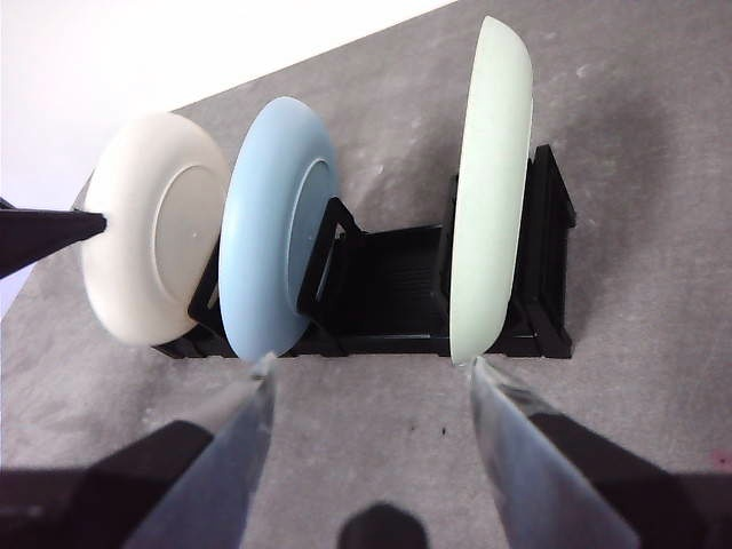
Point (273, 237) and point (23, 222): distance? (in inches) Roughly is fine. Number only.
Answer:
6
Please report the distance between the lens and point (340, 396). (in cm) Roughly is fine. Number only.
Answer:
42
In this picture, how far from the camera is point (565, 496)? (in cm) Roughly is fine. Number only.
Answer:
8
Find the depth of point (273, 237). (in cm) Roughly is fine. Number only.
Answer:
32
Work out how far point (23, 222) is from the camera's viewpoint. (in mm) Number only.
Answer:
318
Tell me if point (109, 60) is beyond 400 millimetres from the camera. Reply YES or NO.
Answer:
YES
